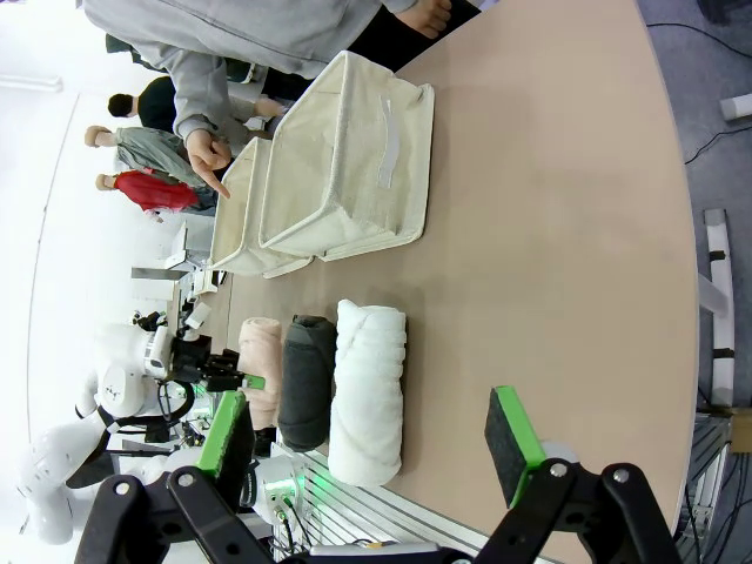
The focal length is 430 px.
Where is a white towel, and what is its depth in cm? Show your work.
Position in the image: (371, 337)
Endpoints: (363, 486), (372, 307)
Apparent size = √((372 - 363)² + (486 - 307)²) = 179 px
Actual size ≈ 20.7 cm
Distance from the camera = focal length · actual size / apparent size = 430 · 20.7 / 179 = 49.7 cm
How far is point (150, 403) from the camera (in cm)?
73.4
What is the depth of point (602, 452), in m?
0.283
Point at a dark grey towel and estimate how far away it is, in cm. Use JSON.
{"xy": [309, 351], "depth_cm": 61.4}
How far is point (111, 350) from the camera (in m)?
0.693
